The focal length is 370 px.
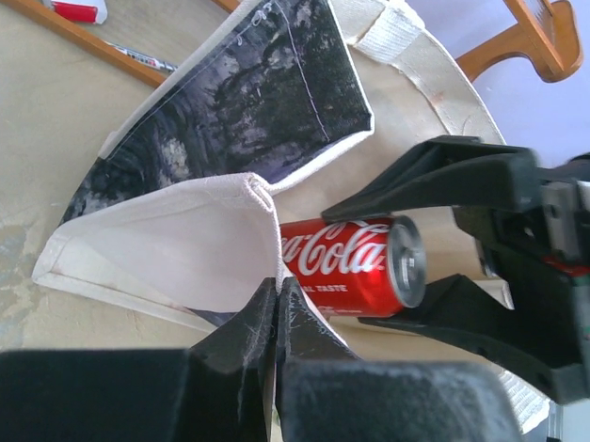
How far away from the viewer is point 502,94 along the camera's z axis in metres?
0.576

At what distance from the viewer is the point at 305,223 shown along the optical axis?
9.56 inches

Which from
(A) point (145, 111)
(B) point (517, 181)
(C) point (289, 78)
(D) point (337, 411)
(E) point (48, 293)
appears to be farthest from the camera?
(E) point (48, 293)

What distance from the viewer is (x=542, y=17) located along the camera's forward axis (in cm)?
39.3

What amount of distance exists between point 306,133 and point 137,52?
31.0 cm

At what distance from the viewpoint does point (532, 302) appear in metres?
0.172

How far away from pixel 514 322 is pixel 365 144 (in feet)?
0.592

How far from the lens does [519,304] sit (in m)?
0.184

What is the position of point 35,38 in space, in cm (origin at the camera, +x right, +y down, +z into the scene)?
(-24.4, -17.2, 34.5)

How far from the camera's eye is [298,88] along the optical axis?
0.179m

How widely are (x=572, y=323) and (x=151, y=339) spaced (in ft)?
1.083

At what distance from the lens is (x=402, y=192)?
7.19 inches

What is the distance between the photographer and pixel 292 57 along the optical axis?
0.176 metres

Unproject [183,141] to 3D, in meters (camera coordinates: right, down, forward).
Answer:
(-0.076, -0.054, 0.251)

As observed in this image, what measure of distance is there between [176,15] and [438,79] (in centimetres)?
35.2

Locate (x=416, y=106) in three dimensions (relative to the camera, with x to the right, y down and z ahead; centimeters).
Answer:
(8.9, -8.3, 26.5)

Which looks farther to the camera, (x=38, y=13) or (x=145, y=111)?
(x=38, y=13)

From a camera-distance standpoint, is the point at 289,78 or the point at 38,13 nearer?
the point at 289,78

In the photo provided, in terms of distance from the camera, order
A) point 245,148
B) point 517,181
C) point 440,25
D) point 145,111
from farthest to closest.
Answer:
1. point 440,25
2. point 145,111
3. point 245,148
4. point 517,181

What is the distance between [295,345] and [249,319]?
0.022 meters

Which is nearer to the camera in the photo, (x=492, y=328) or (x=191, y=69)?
(x=492, y=328)

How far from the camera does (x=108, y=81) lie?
14.89 inches

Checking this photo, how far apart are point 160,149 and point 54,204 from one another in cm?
13.0
